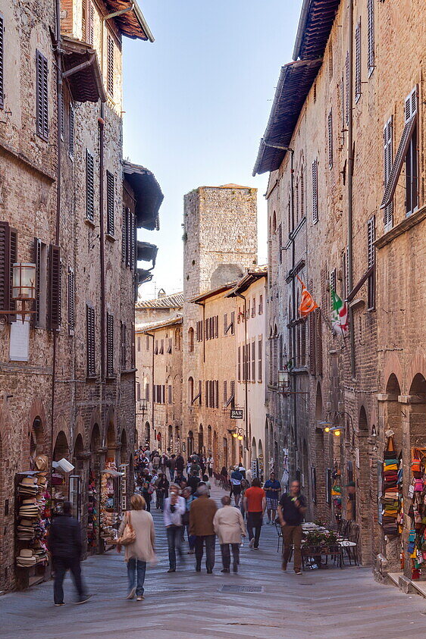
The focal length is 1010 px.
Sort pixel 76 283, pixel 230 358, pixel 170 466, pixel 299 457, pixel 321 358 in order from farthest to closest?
pixel 230 358
pixel 170 466
pixel 299 457
pixel 321 358
pixel 76 283

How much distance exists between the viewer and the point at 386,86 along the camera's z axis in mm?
15795

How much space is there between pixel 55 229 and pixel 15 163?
254 centimetres

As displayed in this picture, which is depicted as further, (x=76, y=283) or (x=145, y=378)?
(x=145, y=378)

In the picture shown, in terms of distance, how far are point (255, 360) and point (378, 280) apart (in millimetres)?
29088

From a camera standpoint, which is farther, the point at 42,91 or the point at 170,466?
the point at 170,466

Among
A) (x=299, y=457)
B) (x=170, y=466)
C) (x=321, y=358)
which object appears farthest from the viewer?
(x=170, y=466)

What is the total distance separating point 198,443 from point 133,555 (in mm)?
49478

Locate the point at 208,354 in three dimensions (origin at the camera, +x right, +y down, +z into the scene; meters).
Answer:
(-0.30, 2.10, 60.53)

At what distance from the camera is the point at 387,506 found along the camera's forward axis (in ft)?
49.5

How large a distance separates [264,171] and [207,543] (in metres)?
25.7

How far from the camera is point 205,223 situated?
203 feet

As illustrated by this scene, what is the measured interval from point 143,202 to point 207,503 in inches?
677

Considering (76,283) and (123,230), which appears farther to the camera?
(123,230)

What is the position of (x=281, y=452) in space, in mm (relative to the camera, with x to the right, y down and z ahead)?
(2445, 4751, 35869)

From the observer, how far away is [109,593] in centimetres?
1531

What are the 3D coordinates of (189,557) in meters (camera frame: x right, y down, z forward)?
(-0.49, 4.87, 20.66)

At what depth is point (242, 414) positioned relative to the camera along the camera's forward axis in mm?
49198

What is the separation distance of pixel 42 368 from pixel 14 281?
157 inches

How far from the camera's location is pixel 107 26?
25697 mm

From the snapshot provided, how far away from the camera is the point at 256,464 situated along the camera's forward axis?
4384 centimetres

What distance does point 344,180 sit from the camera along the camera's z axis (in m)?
21.2

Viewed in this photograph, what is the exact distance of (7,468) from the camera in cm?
1588
